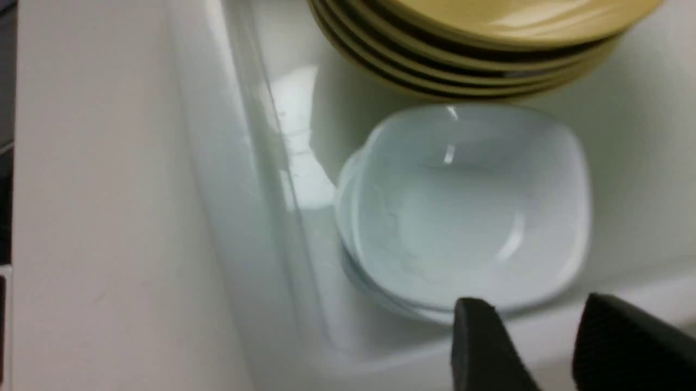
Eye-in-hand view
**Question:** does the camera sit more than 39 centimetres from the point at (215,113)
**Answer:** No

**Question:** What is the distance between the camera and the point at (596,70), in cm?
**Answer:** I'd say 37.1 centimetres.

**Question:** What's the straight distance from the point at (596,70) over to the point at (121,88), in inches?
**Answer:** approx 14.2 inches

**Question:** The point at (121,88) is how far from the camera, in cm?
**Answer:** It's 38.3 centimetres away.

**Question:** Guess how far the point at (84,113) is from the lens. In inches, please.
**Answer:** Depth: 14.9 inches.

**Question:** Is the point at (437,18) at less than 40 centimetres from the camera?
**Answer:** Yes

